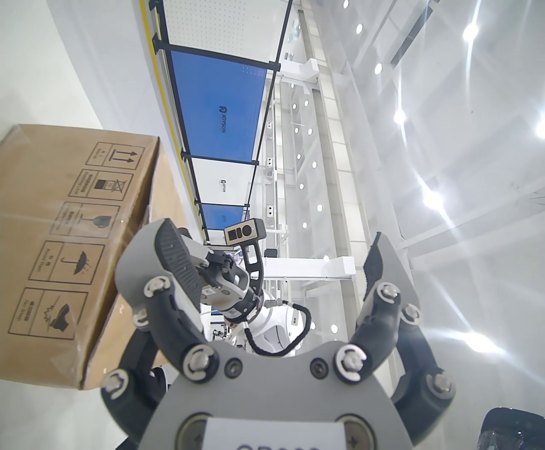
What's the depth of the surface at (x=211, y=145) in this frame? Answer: 292.1 cm
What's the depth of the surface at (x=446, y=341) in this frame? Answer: 468.4 cm
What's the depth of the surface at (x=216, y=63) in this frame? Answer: 195.4 cm
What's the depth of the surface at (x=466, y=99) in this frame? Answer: 428.2 cm
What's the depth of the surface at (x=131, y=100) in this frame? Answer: 153.4 cm
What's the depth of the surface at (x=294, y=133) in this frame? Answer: 1093.4 cm
